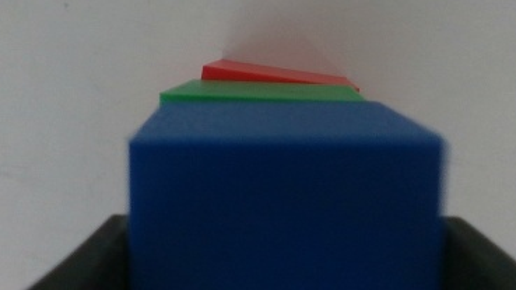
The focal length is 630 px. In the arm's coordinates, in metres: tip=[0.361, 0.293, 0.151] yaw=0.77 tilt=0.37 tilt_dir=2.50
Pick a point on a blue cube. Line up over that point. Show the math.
Blue cube: pixel (284, 222)
Spot straight below the gripper: (275, 268)
Offset right in the picture ≈ 0.002 m
Offset up in the picture ≈ 0.012 m
Picture right, in the arm's axes = (cos(yaw), sin(yaw)) = (cos(0.77), sin(0.77)) = (0.718, 0.696)
Picture up, in the arm's axes = (-sin(yaw), cos(yaw)) = (-0.696, 0.718)
Move = offset right × picture right + offset up × picture up = 0.002 × (0.718, 0.696) + 0.012 × (-0.696, 0.718) = (-0.007, 0.010) m
Target = tip + move = (0.361, 0.293) + (-0.007, 0.010) = (0.354, 0.303) m
Distance to move = √((-0.007)² + 0.010²) = 0.012 m
Lined up before the move (within 0.02 m)? 0.012 < 0.02, so yes
